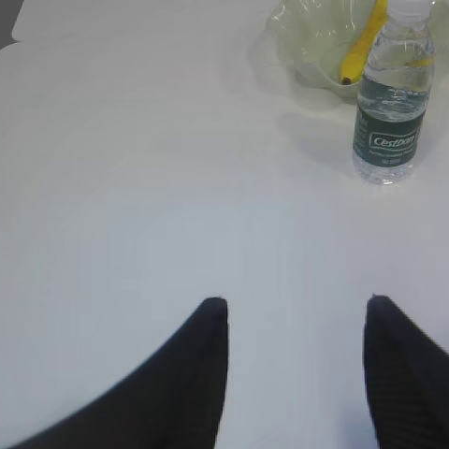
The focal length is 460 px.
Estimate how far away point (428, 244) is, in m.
0.398
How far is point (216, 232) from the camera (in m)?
0.419
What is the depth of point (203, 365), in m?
0.091
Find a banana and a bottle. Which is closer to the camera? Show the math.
Banana: at (354, 63), depth ≈ 50.4 cm
Bottle: at (397, 79), depth ≈ 35.8 cm
Compare the depths: 35.8 < 50.4
Answer: bottle
